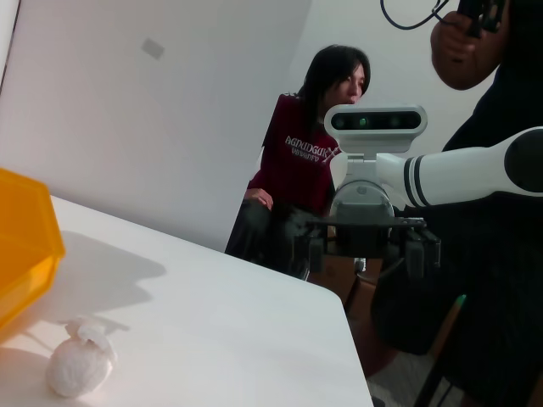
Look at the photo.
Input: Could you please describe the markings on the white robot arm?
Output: The white arm has dark bands around it near the gripper.
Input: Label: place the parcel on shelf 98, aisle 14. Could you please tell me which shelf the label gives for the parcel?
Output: The label says the parcel goes on shelf 98.
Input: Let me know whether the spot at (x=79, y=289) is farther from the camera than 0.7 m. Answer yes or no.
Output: no
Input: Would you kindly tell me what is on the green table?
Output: The table is actually white, and it has a yellow-orange container and a small white wrapped bundle on it.
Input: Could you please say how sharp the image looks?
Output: Slightly soft and grainy
